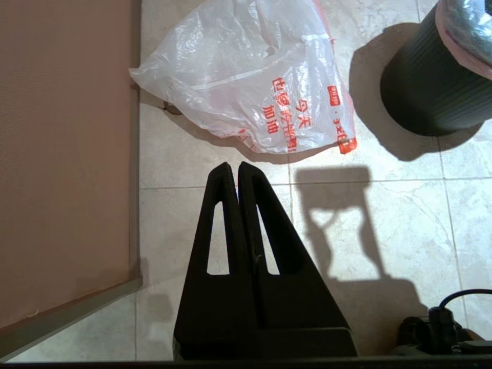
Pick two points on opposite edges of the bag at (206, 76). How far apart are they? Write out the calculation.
Actual size ~ 37.7 cm
Edge pixels: (132, 76), (339, 76)
Size in pixels = 339 - 132 = 207 px
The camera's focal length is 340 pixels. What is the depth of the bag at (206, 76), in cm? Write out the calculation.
Depth = focal length * actual size / size in pixels = 340 * 37.7 / 207 = 61.9 cm
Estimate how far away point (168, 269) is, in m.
0.65
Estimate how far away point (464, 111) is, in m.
0.53
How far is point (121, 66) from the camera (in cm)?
61.5
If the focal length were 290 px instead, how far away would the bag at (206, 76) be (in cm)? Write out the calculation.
Depth = focal length * actual size / size in pixels = 290 * 37.7 / 207 = 52.8 cm
